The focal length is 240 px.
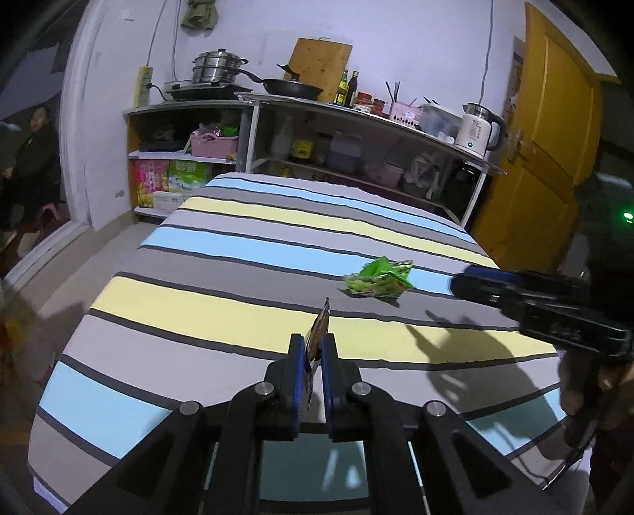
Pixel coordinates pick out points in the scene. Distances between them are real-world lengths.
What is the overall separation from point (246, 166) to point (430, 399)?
1041 millimetres

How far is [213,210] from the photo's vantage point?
0.318m

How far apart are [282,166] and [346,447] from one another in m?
1.336

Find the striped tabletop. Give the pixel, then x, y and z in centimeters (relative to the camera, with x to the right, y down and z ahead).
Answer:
(222, 301), at (-7.7, 2.1, 19.2)

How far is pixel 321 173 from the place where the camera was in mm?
1230

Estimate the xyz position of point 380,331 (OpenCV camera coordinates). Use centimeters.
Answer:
(5.8, 4.8, 20.4)

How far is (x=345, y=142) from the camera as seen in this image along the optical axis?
1.090 metres

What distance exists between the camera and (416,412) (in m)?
0.069

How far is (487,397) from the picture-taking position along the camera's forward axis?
158 mm

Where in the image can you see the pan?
[291,87]

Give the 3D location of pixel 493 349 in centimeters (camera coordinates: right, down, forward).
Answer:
(20.1, 8.2, 20.9)

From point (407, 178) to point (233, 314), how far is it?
1.241m

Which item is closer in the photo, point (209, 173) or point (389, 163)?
point (209, 173)

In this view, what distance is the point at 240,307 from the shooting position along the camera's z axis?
0.193 m

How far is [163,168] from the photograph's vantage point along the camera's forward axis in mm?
985

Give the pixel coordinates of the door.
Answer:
[542,165]

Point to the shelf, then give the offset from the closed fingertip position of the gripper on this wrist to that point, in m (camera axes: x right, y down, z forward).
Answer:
(356, 119), offset (0.172, -0.685, 0.711)

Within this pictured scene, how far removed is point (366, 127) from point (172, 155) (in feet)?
3.334

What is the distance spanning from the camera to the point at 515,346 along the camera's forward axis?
218mm

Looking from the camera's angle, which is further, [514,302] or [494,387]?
[494,387]

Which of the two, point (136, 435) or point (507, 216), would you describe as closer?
point (136, 435)
